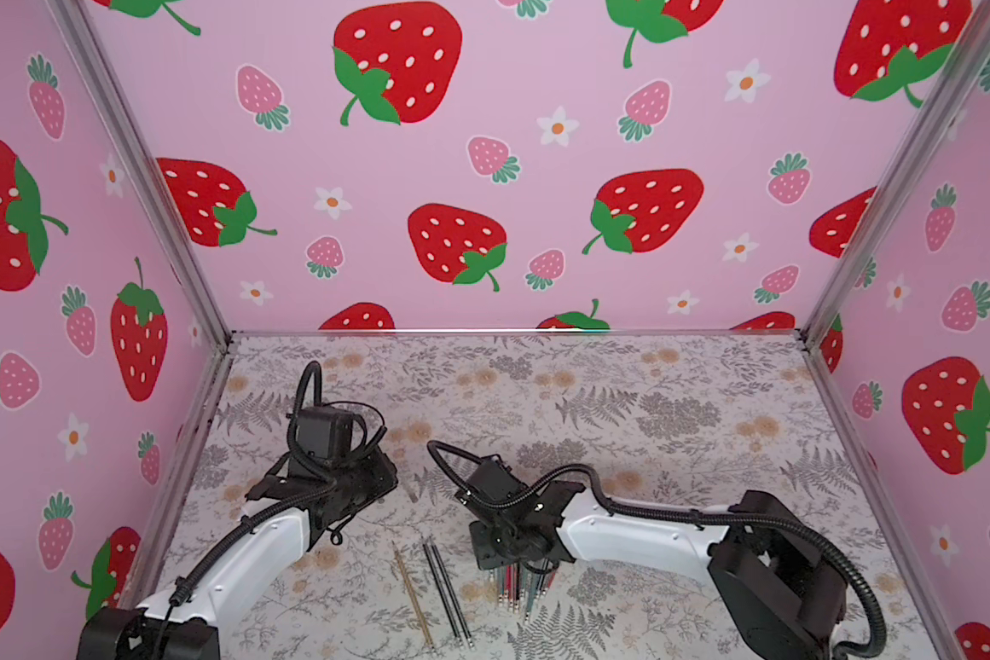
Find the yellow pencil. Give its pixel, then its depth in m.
(425, 627), 0.874 m
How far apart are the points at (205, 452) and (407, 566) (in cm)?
41.7
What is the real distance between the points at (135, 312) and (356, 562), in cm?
53.2
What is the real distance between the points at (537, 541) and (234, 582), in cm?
30.4
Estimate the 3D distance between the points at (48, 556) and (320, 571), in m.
0.343
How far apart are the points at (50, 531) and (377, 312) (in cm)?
65.4
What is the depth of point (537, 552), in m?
0.666
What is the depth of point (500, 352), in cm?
121.9
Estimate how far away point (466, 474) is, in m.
1.037
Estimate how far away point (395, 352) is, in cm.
121.6
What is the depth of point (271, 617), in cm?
88.9
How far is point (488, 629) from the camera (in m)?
0.873
